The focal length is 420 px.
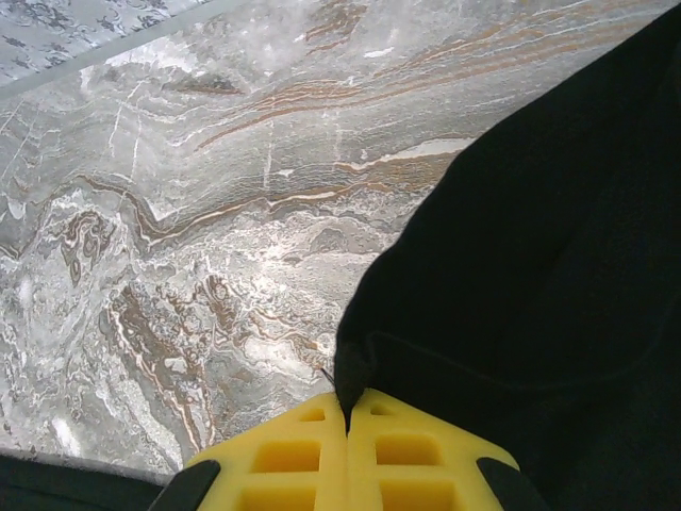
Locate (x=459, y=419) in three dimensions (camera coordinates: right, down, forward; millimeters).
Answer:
(39, 54, 137)

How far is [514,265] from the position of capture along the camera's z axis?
5.60 inches

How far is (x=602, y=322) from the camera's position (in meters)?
0.128

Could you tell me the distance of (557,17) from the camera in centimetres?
15.8

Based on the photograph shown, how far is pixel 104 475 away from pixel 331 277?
0.171 m

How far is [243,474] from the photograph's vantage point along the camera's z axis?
61mm

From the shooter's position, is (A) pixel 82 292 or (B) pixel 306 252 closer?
(B) pixel 306 252

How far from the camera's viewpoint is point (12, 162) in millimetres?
328

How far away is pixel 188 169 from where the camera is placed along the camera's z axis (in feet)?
0.772

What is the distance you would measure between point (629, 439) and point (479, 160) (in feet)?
0.323

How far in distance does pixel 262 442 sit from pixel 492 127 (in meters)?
0.138

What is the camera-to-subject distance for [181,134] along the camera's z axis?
0.797 ft

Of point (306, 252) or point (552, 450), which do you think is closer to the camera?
point (552, 450)

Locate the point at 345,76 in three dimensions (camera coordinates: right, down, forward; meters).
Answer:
(0.002, -0.086, 0.198)

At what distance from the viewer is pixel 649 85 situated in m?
0.134

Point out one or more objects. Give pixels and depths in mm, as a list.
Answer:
- black cloth (532, 267): 141 mm

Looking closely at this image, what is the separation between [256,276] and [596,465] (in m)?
0.150

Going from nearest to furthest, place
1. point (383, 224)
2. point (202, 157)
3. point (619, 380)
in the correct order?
point (619, 380), point (383, 224), point (202, 157)
